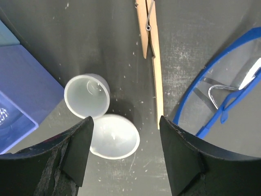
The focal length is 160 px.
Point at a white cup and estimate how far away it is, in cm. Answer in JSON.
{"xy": [87, 95], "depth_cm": 17.9}
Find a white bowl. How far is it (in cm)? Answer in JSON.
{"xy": [114, 136], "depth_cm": 19.8}
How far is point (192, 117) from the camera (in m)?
0.201
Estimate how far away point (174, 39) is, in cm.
16.7
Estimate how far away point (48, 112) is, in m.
0.145
